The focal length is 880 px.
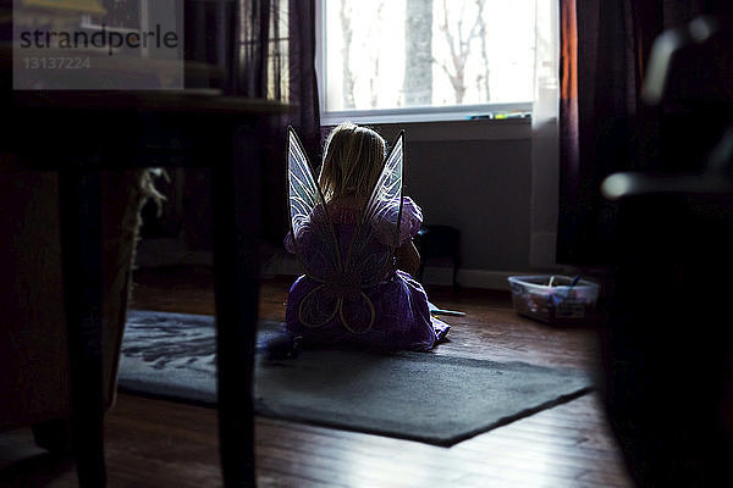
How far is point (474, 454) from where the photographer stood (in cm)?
166

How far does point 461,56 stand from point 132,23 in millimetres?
1814

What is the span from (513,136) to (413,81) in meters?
0.69

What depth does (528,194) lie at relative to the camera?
4012 millimetres

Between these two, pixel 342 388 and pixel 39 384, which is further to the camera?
pixel 342 388

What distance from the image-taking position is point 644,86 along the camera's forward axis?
3527mm

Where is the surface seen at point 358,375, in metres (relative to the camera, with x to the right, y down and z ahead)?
(-0.02, 0.34, 2.31)

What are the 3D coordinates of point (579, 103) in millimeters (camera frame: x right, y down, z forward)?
(883, -584, 3654)

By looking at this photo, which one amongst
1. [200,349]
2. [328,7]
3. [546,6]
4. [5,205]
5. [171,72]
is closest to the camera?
[171,72]

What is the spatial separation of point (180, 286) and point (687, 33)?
250 centimetres

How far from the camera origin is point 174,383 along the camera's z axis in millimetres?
2232

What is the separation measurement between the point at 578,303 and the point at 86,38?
1875 millimetres

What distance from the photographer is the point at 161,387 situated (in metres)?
2.19

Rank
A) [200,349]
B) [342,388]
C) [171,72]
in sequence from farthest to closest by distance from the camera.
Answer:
[200,349] → [342,388] → [171,72]

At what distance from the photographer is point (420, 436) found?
1753 millimetres

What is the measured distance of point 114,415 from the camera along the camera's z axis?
195 cm

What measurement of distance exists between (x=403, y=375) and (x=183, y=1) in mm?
3104

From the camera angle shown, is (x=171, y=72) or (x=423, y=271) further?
(x=423, y=271)

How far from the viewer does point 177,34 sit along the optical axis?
15.5 feet

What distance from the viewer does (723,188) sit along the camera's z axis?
1.78 metres

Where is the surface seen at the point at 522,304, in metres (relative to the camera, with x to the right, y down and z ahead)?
(0.59, 0.23, 3.32)

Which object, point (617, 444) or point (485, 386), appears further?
point (485, 386)

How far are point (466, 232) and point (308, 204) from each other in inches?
59.3
